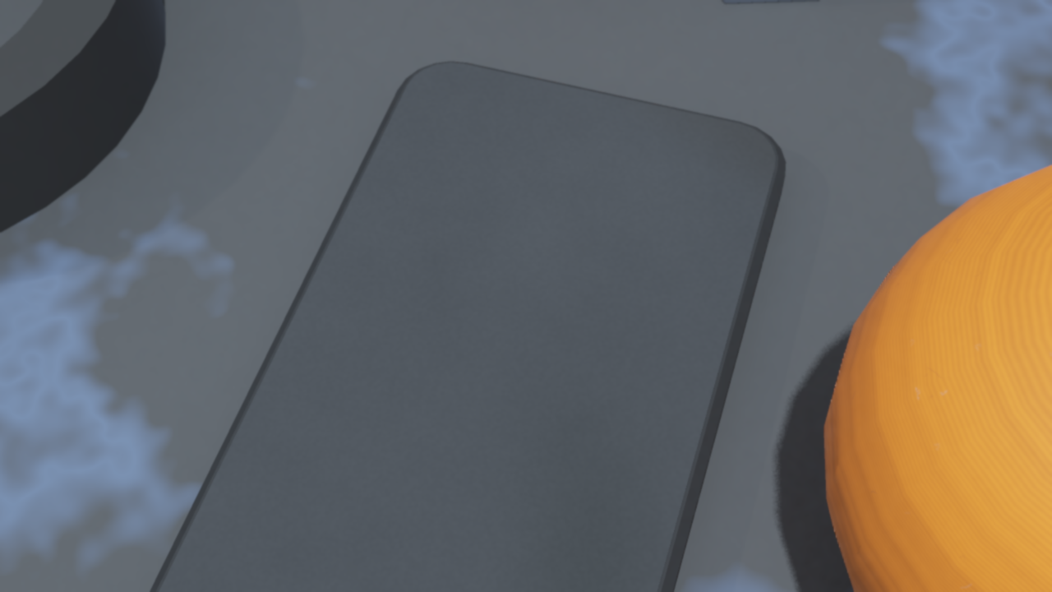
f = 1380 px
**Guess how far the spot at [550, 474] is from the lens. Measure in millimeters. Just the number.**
205

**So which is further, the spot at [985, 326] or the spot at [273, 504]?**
spot at [273, 504]

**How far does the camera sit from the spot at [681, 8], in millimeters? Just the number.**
271

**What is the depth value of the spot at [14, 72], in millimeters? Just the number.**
232

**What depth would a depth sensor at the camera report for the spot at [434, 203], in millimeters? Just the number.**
234

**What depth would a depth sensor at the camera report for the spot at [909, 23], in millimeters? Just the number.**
267

